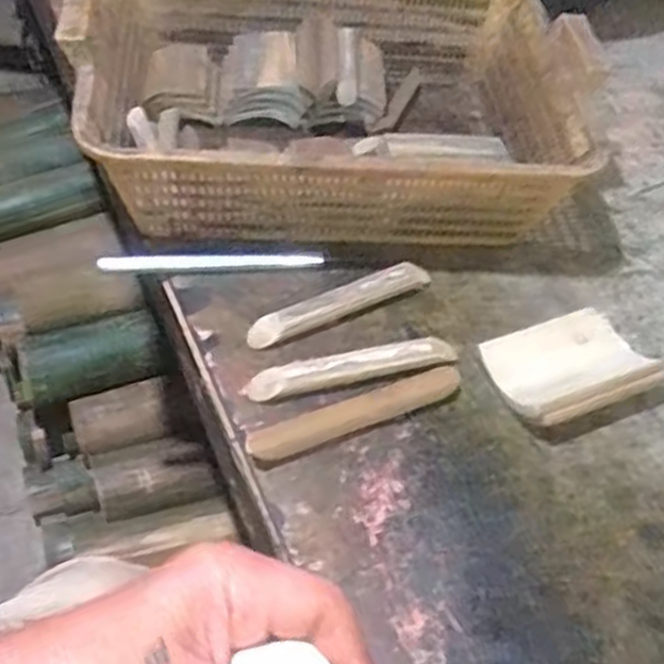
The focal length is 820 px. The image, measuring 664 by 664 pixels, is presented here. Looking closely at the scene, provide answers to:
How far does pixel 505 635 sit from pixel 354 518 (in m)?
0.111

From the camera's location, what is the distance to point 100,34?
731 mm

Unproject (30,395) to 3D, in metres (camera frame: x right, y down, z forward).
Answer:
(-0.408, 0.085, 1.111)

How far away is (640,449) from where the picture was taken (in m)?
0.576

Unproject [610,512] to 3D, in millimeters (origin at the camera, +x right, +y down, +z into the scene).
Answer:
(184, 119, 542)

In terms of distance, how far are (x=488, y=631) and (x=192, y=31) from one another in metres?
0.561

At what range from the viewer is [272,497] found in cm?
51.9

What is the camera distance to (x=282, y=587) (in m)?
0.286

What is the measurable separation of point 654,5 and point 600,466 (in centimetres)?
69.5

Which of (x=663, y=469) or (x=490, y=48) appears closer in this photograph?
(x=663, y=469)

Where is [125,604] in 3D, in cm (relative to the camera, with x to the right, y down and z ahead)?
(-6.8, 9.0, 27.3)

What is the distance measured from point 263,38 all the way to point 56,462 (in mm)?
685

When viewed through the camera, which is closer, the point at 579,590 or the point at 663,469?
the point at 579,590

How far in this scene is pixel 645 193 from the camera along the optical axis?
2.500 ft

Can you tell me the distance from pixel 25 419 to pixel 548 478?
802 mm

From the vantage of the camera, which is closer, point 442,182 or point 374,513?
point 374,513

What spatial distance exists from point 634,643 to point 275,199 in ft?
1.234

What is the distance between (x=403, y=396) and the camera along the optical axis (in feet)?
1.865

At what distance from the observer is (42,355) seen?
3.660 ft

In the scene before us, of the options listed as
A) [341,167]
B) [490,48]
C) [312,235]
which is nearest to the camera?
[341,167]

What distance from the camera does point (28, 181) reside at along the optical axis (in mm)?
1191

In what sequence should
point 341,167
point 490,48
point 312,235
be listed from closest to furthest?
point 341,167 < point 312,235 < point 490,48

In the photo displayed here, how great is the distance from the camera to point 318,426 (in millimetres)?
549
